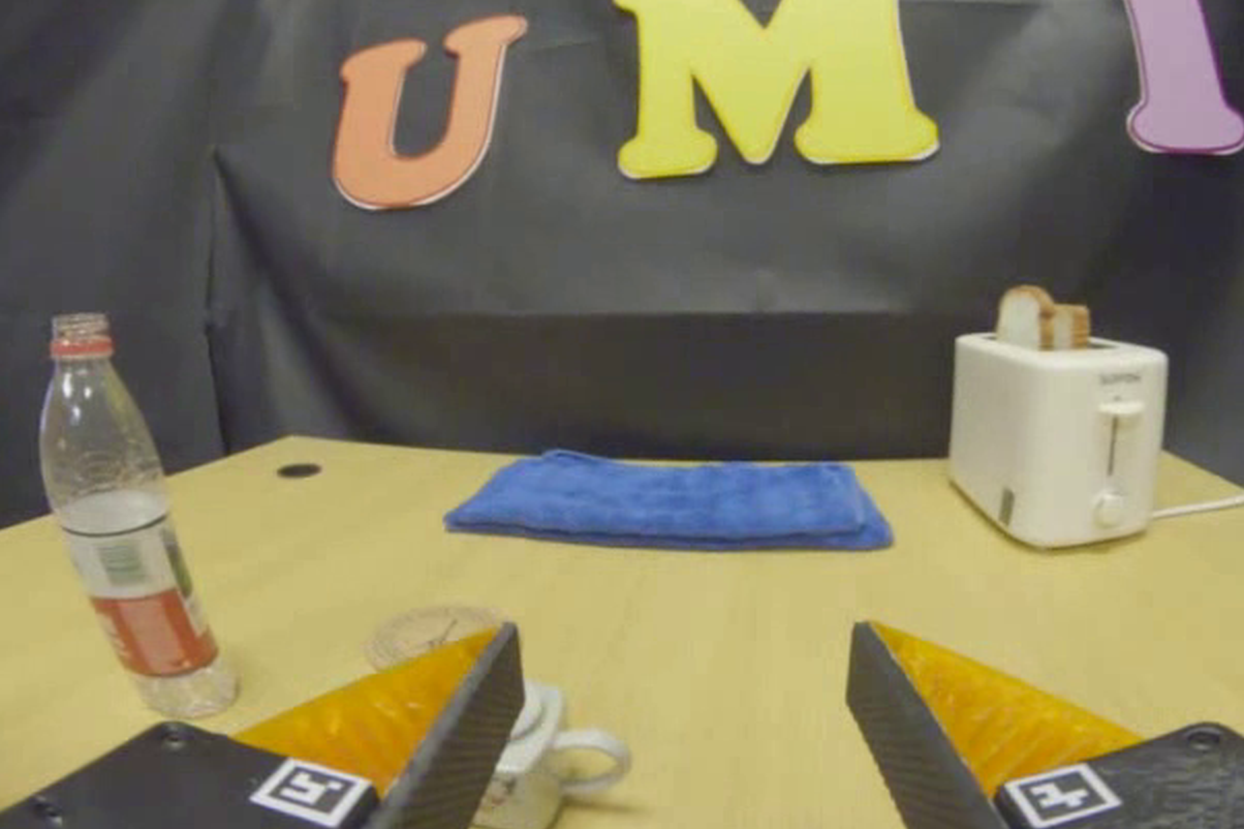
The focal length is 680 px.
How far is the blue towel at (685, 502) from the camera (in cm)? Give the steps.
Physical span: about 33.8 cm
Endpoints: (477, 493), (880, 512)
Span in pixels = sqrt((880 - 477)^2 + (512 - 493)^2) = 403 px
Depth = focal length * physical span / span in pixels = 680 * 33.8 / 403 = 57.0 cm
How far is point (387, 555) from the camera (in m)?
0.475
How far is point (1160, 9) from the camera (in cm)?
45.5
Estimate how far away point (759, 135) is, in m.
0.662
